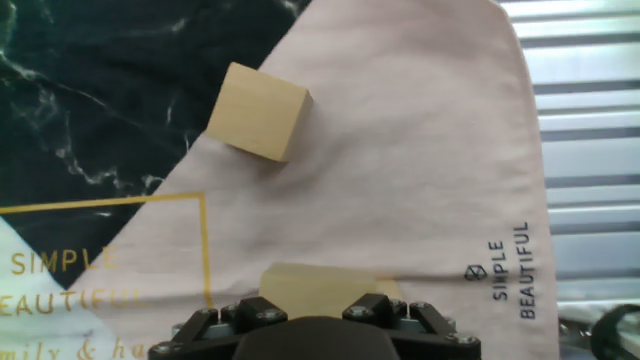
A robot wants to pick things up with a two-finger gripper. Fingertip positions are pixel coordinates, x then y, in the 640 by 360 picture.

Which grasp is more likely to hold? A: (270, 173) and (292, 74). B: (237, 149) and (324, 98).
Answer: A

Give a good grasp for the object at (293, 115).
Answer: [[213, 101], [314, 135]]

